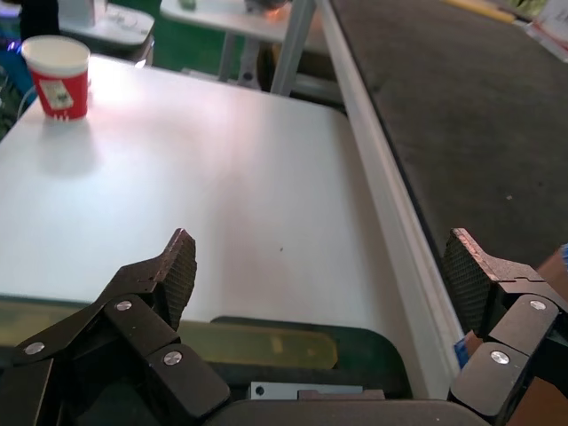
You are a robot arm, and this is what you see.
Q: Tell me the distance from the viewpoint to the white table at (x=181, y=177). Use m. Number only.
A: 0.589
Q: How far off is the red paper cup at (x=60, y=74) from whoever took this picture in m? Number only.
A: 0.555
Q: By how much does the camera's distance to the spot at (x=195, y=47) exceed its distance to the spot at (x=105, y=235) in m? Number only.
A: 2.162
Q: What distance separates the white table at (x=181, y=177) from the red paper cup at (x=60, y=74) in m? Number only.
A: 0.219
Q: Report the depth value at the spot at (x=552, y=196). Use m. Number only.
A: 0.373
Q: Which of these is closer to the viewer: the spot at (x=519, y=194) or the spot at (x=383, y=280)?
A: spot at (x=519, y=194)
